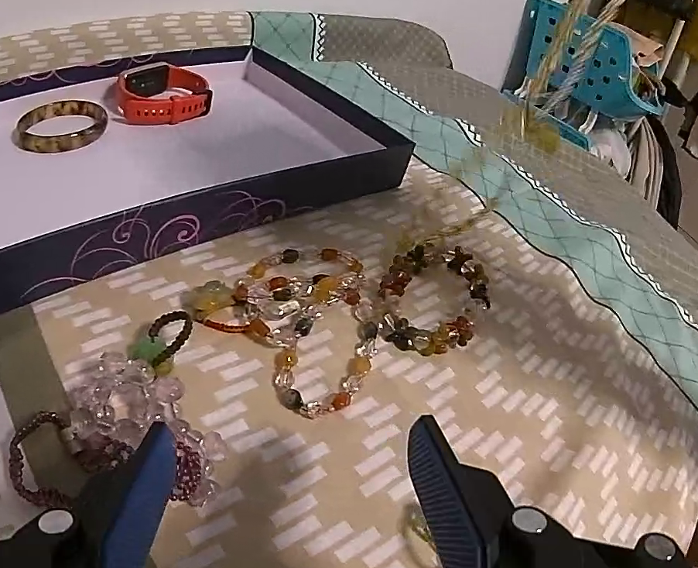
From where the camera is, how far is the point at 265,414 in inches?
6.29

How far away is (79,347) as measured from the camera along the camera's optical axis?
0.510ft

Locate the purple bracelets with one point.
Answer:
(126, 435)

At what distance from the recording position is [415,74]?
1.620 ft

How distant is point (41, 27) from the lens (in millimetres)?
295

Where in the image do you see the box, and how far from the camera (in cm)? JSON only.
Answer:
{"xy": [132, 233], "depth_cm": 17.9}

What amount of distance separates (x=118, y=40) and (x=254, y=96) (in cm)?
13.8

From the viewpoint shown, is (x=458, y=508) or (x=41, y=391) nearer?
(x=458, y=508)

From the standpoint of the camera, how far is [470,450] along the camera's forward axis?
0.559 feet

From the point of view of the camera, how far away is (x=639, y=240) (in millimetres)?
349

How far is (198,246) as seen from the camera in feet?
0.698

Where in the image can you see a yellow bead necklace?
(589, 15)

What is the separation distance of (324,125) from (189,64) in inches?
4.79

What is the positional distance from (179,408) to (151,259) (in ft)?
0.254

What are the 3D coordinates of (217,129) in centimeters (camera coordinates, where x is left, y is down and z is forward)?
(8.5, -10.4, 29.6)

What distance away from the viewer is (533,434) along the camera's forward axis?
0.184 meters

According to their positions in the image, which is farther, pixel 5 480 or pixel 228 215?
pixel 228 215

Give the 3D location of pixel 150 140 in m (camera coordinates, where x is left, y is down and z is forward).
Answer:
(0.120, -0.090, 0.266)

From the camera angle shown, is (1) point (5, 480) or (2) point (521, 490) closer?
(1) point (5, 480)

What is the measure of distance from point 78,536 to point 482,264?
23.9 centimetres

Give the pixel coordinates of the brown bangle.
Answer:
[61,129]
